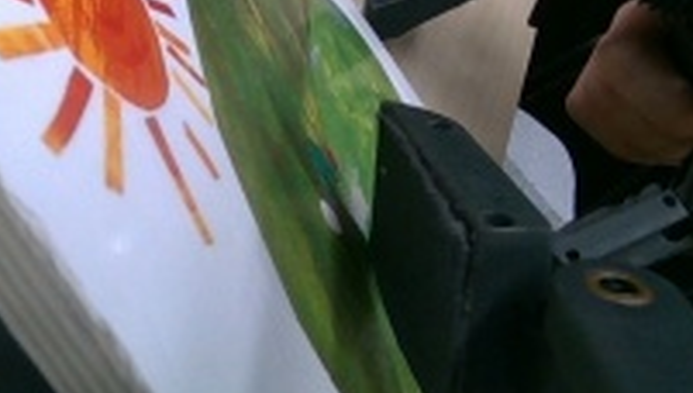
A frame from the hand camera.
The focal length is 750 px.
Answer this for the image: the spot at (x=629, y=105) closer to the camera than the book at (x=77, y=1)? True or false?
False
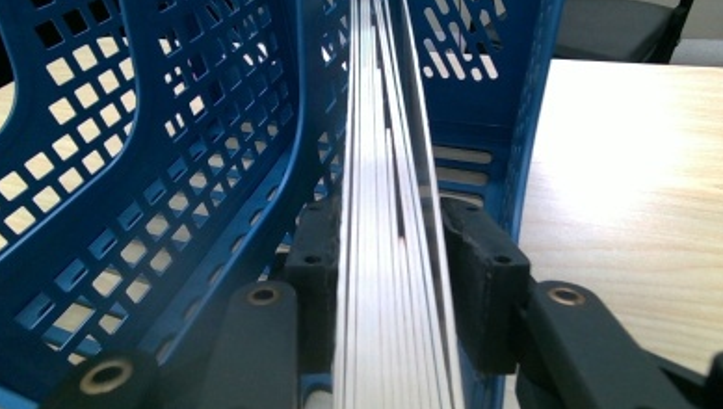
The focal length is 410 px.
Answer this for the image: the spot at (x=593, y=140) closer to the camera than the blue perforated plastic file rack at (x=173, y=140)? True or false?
False
